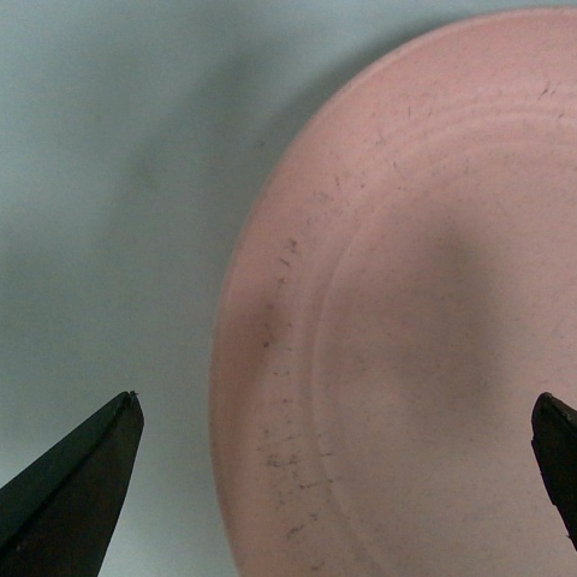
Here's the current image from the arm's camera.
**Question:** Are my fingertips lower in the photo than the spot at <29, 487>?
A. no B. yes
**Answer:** A

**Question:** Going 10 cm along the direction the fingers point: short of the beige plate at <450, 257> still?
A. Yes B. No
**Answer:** B

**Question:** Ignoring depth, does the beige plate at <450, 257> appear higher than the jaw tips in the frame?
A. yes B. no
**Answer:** A

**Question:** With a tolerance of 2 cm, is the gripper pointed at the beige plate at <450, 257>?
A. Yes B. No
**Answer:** B

